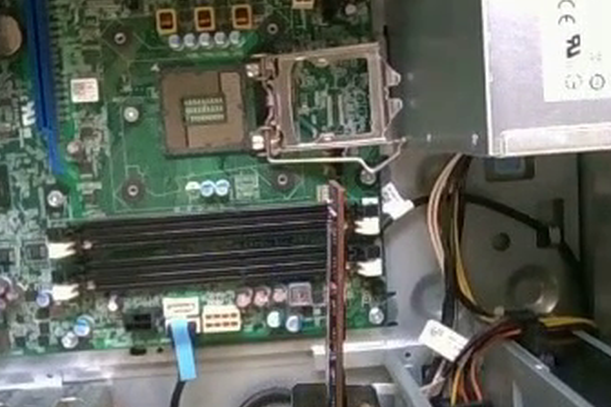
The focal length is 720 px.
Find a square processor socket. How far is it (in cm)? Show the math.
Pixel: (202, 102)
Edges: (162, 113), (245, 107)
Size in the image = √((245 − 162)² + (113 − 107)²) = 83 px
Physical size ≈ 4.2 cm
Distance from the camera = focal length × physical size / size in the image = 720 × 4.2 / 83 = 36.4 cm
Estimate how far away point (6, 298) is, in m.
0.36
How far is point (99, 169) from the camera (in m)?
0.36
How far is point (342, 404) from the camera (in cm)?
15.7
